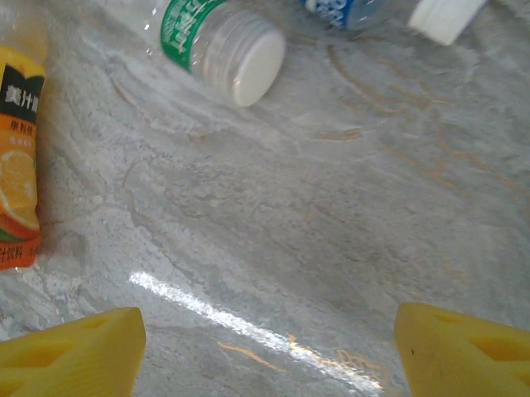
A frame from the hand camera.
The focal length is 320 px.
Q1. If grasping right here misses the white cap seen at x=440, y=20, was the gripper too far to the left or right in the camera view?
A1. left

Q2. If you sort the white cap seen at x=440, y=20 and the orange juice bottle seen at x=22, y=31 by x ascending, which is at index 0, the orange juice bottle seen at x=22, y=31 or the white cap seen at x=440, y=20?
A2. the orange juice bottle

